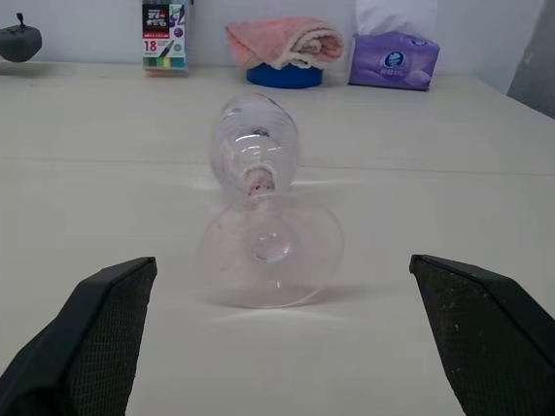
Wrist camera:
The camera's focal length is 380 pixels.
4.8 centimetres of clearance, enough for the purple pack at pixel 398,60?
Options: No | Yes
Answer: No
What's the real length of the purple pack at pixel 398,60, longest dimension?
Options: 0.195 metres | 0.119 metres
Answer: 0.119 metres
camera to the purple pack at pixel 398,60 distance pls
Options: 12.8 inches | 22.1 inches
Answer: 22.1 inches
